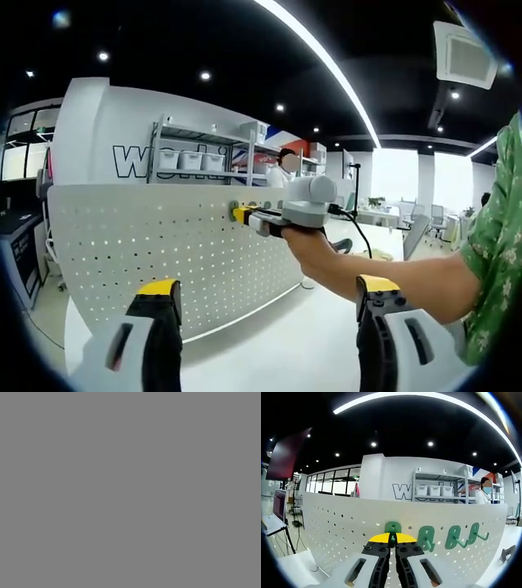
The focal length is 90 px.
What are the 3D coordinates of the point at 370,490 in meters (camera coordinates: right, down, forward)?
(-0.665, -0.071, 2.460)

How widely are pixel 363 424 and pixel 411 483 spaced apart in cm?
231.8

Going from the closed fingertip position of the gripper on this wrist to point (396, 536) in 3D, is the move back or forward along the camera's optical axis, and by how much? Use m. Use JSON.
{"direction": "back", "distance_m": 0.027}

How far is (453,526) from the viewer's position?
0.345 feet

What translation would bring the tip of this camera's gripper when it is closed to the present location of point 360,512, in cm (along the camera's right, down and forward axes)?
(-6.6, -2.2, 0.9)

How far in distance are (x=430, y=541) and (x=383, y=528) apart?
78 millimetres

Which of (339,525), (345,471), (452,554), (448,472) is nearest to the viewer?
(452,554)

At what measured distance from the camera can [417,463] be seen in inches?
101.55

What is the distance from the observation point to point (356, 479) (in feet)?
10.936

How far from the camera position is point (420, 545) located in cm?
11.3

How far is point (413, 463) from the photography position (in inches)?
102.43

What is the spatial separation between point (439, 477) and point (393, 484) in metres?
1.373

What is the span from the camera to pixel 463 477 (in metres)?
1.729

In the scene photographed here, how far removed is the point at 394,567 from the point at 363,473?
2.736 metres

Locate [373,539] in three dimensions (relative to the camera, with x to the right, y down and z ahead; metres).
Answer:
(-0.023, 0.056, 0.092)

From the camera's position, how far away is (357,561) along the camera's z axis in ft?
0.177

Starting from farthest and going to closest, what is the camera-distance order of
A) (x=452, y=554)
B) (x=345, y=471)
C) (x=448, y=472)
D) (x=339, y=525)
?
(x=345, y=471) → (x=448, y=472) → (x=339, y=525) → (x=452, y=554)

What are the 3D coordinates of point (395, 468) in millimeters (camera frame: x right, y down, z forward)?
(66, -767, 2679)

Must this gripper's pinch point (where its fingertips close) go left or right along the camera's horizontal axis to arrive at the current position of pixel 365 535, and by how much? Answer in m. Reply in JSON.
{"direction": "left", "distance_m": 0.059}

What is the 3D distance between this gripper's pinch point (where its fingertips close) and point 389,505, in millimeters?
41

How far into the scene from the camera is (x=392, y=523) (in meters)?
0.122

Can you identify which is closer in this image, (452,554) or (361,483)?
(452,554)

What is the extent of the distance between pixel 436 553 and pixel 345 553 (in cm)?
18.8

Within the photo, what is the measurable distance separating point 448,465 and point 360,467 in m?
3.476

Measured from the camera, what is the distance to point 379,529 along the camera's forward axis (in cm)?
12.8

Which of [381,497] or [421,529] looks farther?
[381,497]

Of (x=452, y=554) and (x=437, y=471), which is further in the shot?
(x=437, y=471)
